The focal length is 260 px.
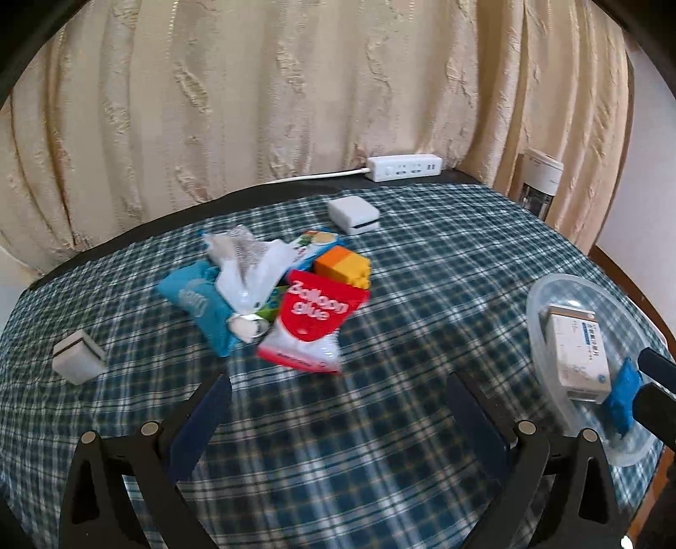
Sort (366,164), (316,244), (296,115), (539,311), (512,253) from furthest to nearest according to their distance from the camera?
(366,164) > (296,115) > (512,253) > (316,244) > (539,311)

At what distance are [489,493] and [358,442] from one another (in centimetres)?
10.1

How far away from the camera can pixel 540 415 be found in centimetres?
14.8

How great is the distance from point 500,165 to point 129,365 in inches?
32.97

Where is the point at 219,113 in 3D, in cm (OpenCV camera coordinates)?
(-19.4, -29.5, 30.8)

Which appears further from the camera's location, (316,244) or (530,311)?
(316,244)

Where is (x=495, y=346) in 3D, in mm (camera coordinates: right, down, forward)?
(139, 44, 200)

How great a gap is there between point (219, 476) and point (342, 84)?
543mm

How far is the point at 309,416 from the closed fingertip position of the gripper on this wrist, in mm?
61

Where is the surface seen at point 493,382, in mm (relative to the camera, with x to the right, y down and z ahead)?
(123, 69, 175)

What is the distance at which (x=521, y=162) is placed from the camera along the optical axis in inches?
20.13

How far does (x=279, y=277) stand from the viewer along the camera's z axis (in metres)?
0.206

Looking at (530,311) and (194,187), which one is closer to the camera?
(530,311)

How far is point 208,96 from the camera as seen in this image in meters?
0.278

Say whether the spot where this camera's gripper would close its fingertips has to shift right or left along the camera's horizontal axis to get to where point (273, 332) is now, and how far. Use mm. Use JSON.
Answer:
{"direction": "left", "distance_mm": 51}

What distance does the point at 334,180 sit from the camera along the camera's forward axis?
458mm

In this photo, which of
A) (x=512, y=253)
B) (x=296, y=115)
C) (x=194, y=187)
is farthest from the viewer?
(x=194, y=187)

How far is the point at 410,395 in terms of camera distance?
174mm

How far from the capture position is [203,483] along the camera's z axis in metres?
0.122

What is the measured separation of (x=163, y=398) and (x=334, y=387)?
14.1cm

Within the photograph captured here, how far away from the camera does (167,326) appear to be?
8.57 inches

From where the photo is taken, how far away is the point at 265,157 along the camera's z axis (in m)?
0.401

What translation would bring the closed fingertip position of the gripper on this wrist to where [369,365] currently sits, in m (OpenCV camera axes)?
(0.023, 0.017, 0.063)

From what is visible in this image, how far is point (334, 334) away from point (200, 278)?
0.428ft

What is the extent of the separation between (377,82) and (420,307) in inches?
16.67

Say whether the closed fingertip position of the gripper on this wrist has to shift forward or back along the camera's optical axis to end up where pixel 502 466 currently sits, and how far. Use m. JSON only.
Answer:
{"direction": "back", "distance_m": 0.075}
